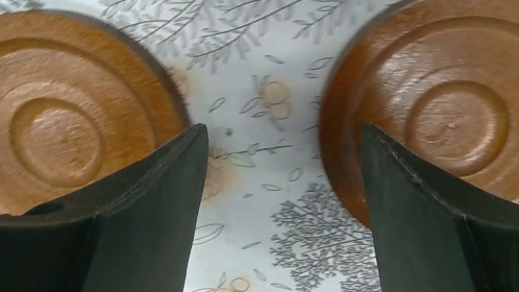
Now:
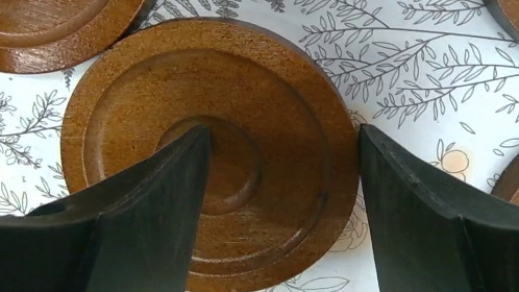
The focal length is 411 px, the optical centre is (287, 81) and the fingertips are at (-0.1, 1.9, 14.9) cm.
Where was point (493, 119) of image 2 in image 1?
[294, 45]
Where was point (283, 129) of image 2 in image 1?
[106, 96]
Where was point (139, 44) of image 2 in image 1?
out of view
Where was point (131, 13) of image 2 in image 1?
out of view
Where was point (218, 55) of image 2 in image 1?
[29, 43]
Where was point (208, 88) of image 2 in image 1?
[34, 74]
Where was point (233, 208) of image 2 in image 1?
[91, 176]
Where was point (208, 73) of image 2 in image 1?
[28, 61]
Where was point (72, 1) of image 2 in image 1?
out of view
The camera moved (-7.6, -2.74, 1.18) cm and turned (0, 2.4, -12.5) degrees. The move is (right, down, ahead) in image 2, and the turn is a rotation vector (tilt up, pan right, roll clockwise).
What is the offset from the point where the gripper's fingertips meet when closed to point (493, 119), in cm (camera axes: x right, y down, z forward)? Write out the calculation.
In image 1: (294, 45)
Lens distortion: small
Corrected for the turn = (294, 45) rotated by (0, -2.4, 12.5) degrees = (285, 46)
Shift in x = 285 - 493 = -208 px
Pixels from centre = 285 - 287 = -2 px
Depth = (focal length · move right - pixels from centre · move ahead) / shift = (411 · (-7.6) - (-2) · 1.18) / (-208) = (-3123.6 - (-2.36)) / (-208) = -3121.24 / (-208) = 15.0 cm
Right of the camera = (x - centre x) · depth / focal length = (493 - 287) · 15.0 / 411 = 7.5 cm
Down from the camera = (y - centre y) · depth / focal length = (119 - 81) · 15.0 / 411 = 1.4 cm
Offset = (right, down, depth) - fingertips = (7.5, 1.4, 15.0) - (-0.1, 1.9, 14.9) = (7.6, -0.5, 0.1) cm
Would closing now pinch that exact spot? no
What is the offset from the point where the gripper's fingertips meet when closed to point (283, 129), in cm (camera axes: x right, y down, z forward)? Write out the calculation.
In image 1: (106, 96)
Lens distortion: small
Corrected for the turn = (106, 96) rotated by (0, -2.4, 12.5) degrees = (86, 54)
Shift in x = 86 - 283 = -197 px
Pixels from centre = 86 - 287 = -201 px
Depth = (focal length · move right - pixels from centre · move ahead) / shift = (411 · (-7.6) - (-201) · 1.18) / (-197) = (-3123.6 - (-237.18)) / (-197) = -2886.42 / (-197) = 14.7 cm
Right of the camera = (x - centre x) · depth / focal length = (283 - 287) · 14.7 / 411 = -0.1 cm
Down from the camera = (y - centre y) · depth / focal length = (129 - 81) · 14.7 / 411 = 1.7 cm
Offset = (right, down, depth) - fingertips = (-0.1, 1.7, 14.7) - (-0.1, 1.9, 14.9) = (0.0, -0.2, -0.2) cm
Would closing now pinch that exact spot? yes
